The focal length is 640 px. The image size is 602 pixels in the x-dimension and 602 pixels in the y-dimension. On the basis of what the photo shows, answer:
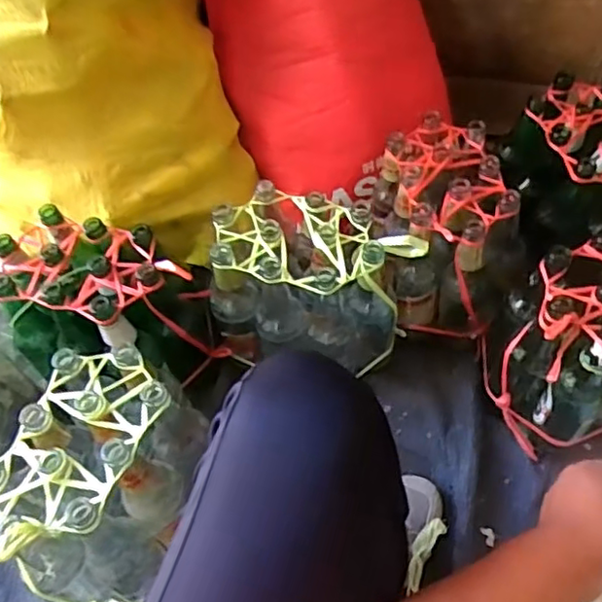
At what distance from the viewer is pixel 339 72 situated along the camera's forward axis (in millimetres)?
897

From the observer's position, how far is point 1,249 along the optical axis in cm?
82.1

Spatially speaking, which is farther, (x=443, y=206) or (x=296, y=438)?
(x=443, y=206)

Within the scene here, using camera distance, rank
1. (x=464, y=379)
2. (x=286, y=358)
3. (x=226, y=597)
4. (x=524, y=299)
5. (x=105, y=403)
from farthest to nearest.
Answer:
1. (x=464, y=379)
2. (x=524, y=299)
3. (x=105, y=403)
4. (x=286, y=358)
5. (x=226, y=597)

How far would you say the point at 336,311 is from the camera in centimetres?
82.9

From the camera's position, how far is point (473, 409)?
2.976 feet

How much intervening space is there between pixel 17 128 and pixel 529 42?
804 millimetres

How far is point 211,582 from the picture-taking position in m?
0.363

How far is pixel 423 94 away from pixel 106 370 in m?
0.609

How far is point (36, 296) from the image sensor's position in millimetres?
789

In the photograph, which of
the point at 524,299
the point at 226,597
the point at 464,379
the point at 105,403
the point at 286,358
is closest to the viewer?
the point at 226,597

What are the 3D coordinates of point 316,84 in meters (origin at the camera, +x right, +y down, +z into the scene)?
(0.022, -0.310, 0.896)

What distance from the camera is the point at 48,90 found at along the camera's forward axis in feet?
2.572

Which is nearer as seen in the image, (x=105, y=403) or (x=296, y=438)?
(x=296, y=438)

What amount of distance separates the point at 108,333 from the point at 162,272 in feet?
0.317

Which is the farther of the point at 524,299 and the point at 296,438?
the point at 524,299

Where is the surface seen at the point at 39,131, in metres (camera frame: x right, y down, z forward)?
(-0.344, -0.223, 0.836)

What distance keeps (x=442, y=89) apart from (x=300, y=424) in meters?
0.749

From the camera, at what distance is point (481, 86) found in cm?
112.9

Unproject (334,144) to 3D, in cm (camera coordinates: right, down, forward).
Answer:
(4.9, -23.4, 94.0)

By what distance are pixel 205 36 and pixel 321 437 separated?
2.349 ft

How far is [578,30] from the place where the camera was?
0.993 m

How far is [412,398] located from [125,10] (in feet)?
2.185
